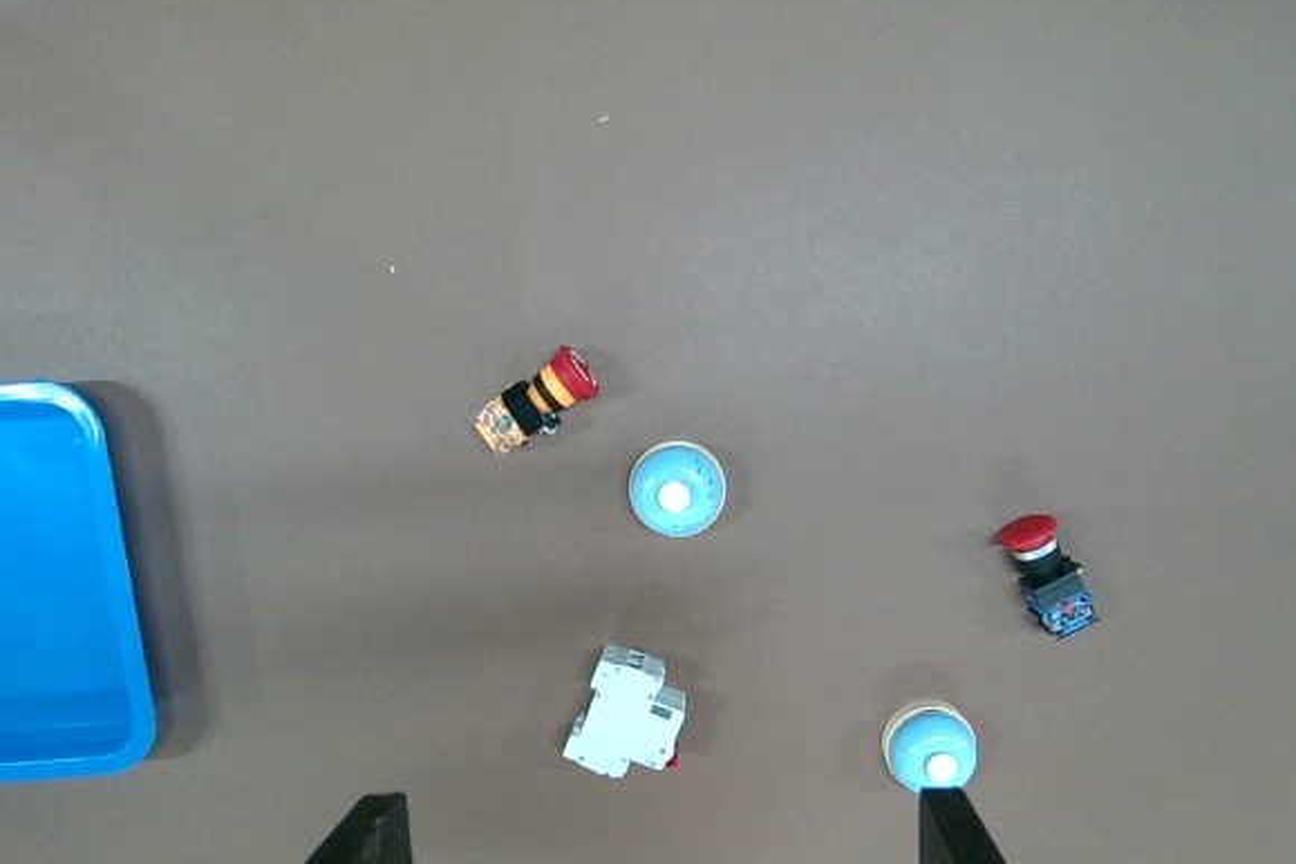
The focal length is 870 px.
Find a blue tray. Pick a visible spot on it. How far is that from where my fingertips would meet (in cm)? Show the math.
Where the fingertips would meet: pixel (664, 807), depth ≈ 16.4 cm
Blue tray: pixel (77, 701), depth ≈ 59.8 cm
Ahead = object depth − fingertip depth = 59.8 − 16.4 = 43.4 cm
Right of the fingertips ≈ -43.8 cm
Down from the fingertips ≈ 8.7 cm
Straight-line distance = √(ahead² + right² + down²) = √(43.4² + (-43.8)² + 8.7²) = 62.3 cm
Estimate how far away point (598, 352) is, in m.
0.568
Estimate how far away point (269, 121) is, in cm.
54.4
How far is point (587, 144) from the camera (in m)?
0.548
